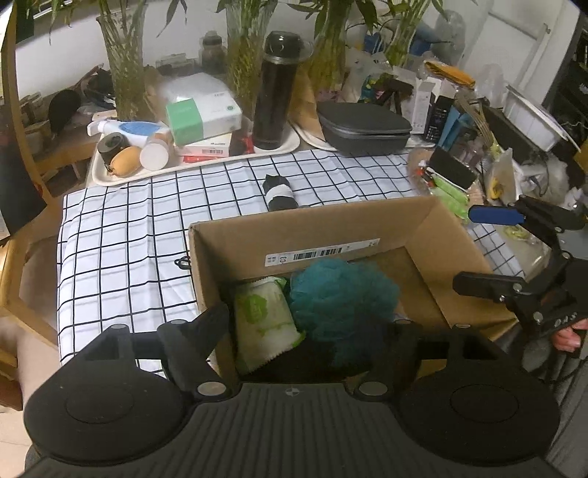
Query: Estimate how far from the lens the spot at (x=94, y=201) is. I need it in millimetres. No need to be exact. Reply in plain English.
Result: From the viewpoint of this photo, the spot at (x=94, y=201) is 386 mm away.
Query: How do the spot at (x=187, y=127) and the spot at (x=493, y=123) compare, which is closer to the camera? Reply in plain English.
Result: Looking at the spot at (x=187, y=127) and the spot at (x=493, y=123), the camera sits closer to the spot at (x=187, y=127).
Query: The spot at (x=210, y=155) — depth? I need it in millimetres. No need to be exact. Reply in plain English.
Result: Looking through the camera, the spot at (x=210, y=155) is about 487 mm away.
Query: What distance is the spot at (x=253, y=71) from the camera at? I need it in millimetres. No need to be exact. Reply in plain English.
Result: From the lens, the spot at (x=253, y=71) is about 511 mm away.
